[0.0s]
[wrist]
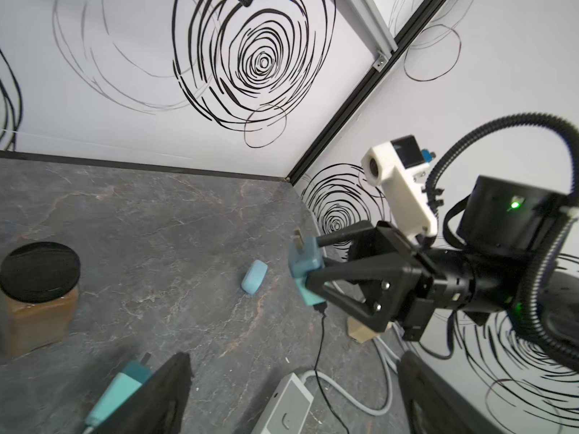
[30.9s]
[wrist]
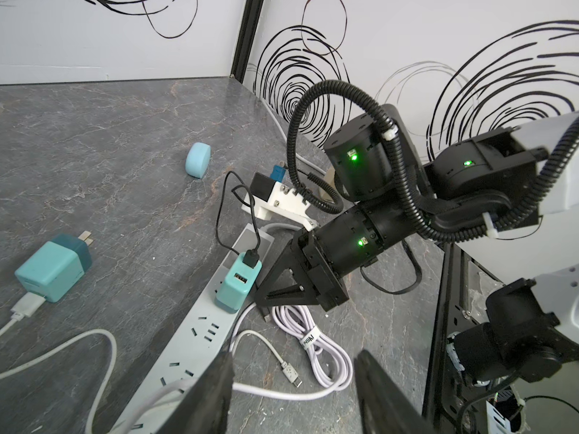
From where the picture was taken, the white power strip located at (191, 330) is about 0.23 m away.
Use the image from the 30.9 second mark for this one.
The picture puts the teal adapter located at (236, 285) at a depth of 0.22 m.
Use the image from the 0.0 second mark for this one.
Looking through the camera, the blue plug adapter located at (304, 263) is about 0.21 m away.
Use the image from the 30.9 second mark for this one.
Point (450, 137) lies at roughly 0.52 m from the camera.
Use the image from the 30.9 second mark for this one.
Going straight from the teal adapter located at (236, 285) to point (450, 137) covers 0.55 m.
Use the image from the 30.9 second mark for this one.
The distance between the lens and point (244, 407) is 0.23 m.
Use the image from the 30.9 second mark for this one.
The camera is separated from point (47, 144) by 0.33 m.
